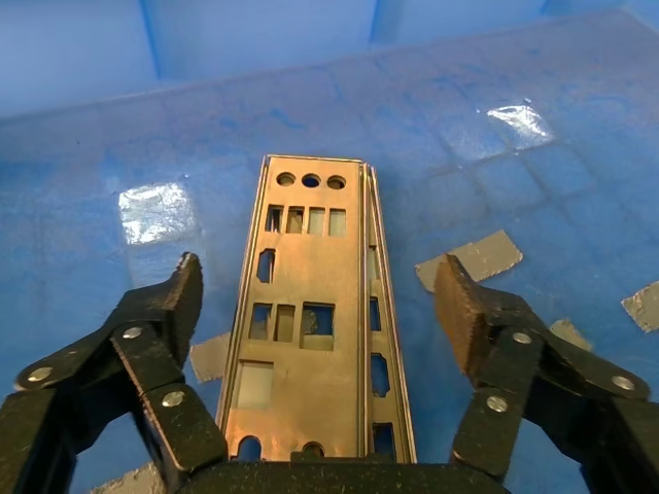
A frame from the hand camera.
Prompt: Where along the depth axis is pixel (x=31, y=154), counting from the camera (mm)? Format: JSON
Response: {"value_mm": 192}

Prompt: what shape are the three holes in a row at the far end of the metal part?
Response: they're round.

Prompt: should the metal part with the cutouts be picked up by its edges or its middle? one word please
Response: edges

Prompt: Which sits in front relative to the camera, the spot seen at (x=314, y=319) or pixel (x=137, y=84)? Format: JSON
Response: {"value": "spot seen at (x=314, y=319)"}

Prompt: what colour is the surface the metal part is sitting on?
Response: blue

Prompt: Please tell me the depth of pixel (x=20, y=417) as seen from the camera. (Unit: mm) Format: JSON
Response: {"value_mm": 81}

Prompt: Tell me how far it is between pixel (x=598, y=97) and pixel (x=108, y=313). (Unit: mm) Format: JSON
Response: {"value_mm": 272}

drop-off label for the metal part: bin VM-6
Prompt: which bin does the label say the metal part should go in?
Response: the label says it goes in bin VM-6.

